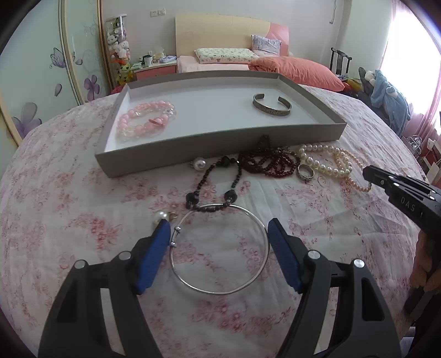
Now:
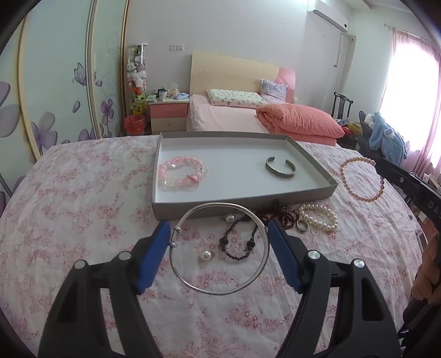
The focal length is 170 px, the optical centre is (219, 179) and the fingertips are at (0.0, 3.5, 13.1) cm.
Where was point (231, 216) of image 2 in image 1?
[202, 161]
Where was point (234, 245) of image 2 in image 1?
[205, 202]
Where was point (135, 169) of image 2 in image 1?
[97, 127]
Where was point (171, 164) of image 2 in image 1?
[135, 112]
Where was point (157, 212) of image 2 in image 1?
[104, 165]
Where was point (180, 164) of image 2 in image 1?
[146, 111]
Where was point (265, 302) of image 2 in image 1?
[252, 291]
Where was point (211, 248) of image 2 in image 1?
[172, 208]
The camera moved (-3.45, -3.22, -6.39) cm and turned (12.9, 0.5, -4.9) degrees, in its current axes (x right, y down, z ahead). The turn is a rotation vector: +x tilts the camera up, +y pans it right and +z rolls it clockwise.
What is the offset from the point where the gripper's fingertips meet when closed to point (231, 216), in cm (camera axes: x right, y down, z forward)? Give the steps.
Match in image 1: (202, 161)
Lens distortion: small
Without the rotation = (202, 161) rotated by (-12.9, -0.5, 4.9) degrees = (200, 198)
Shift in x = 200 − 231 = -31 px
Pixels from centre = 200 − 219 = -19 px
Depth = (focal length × move right − pixels from centre × move ahead) / shift = (170 × (-3.45) − (-19) × (-6.39)) / (-31) = (-586.5 − 121.41) / (-31) = -707.91 / (-31) = 22.8 cm
Right of the camera = (x − centre x) × depth / focal length = (231 − 219) × 22.8 / 170 = 1.6 cm
Down from the camera = (y − centre y) × depth / focal length = (216 − 179) × 22.8 / 170 = 5.0 cm
From the fingertips = (right, down, depth) − fingertips = (1.6, 5.0, 22.8) − (0.0, 3.5, 13.1) = (1.6, 1.5, 9.7) cm
If I closed now, would that point be between the fingertips? no
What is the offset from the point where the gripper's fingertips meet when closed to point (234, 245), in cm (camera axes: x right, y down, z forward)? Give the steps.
Match in image 1: (205, 202)
Lens distortion: small
Without the rotation = (205, 202) rotated by (-12.9, -0.5, 4.9) degrees = (199, 241)
Shift in x = 199 − 234 = -35 px
Pixels from centre = 199 − 219 = -20 px
Depth = (focal length × move right − pixels from centre × move ahead) / shift = (170 × (-3.45) − (-20) × (-6.39)) / (-35) = (-586.5 − 127.8) / (-35) = -714.3 / (-35) = 20.4 cm
Right of the camera ≈ 1.8 cm
Down from the camera ≈ 8.4 cm
From the fingertips = (right, down, depth) − fingertips = (1.8, 8.4, 20.4) − (0.0, 3.5, 13.1) = (1.8, 4.9, 7.3) cm
If I closed now, would that point be between the fingertips? no
